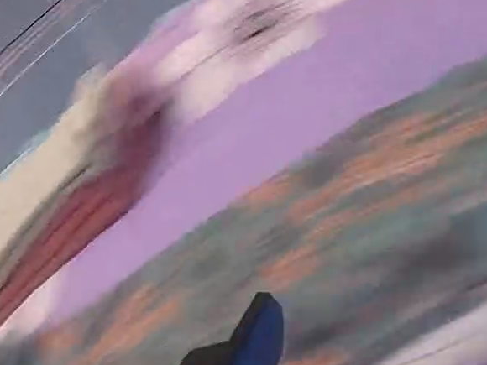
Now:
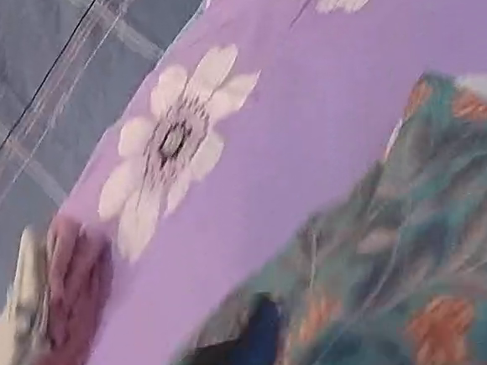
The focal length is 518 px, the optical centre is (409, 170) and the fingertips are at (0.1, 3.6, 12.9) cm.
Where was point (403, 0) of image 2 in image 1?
out of view
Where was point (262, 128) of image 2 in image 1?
[360, 25]
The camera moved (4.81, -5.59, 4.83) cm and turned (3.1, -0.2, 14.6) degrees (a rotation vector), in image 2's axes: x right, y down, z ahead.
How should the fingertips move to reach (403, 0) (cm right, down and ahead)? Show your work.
In image 1: out of view, so can't triangulate
Estimated depth: about 35.0 cm
Right of the camera: about -0.4 cm
Down from the camera: about -11.9 cm
Offset = (right, down, depth) - fingertips = (-0.4, -11.9, 35.0) - (0.1, 3.6, 12.9) = (-0.5, -15.5, 22.1) cm
If I closed now, would that point be between the fingertips? no
